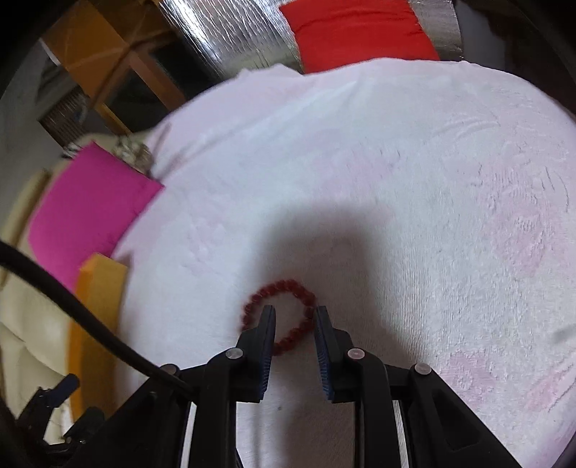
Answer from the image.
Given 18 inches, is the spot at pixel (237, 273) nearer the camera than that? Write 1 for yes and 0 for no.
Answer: 1
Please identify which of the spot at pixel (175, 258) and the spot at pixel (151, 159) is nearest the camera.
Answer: The spot at pixel (175, 258)
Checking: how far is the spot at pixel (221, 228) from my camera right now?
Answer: 9.1 inches
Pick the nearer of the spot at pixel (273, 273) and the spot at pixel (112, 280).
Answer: The spot at pixel (273, 273)
